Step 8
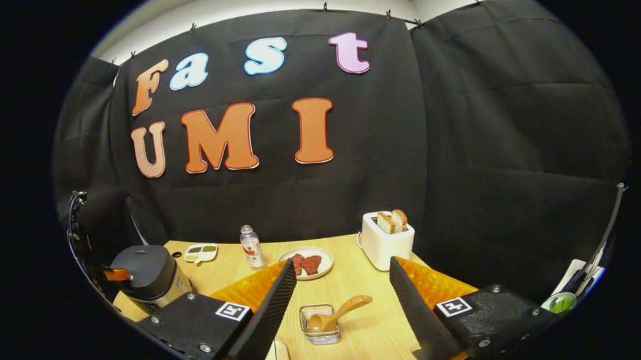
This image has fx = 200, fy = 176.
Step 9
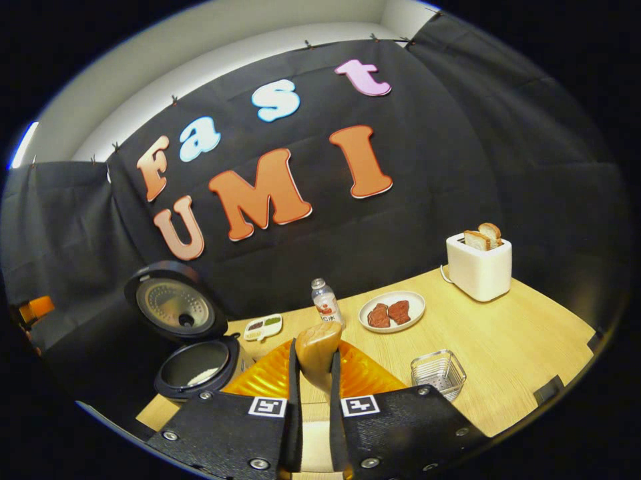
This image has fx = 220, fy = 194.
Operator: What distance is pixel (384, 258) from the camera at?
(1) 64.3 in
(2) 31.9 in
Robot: 2
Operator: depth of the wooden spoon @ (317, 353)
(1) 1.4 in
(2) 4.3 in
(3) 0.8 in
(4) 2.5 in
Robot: 2
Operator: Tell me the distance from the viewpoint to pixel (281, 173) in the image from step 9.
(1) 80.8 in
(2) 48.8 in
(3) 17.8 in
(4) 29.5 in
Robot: 4
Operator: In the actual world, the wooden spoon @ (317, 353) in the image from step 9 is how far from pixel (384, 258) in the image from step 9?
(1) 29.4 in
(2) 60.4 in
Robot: 1
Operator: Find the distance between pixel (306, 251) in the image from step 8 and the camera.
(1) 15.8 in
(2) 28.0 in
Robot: 2
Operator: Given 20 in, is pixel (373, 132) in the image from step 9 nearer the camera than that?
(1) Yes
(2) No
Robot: 2
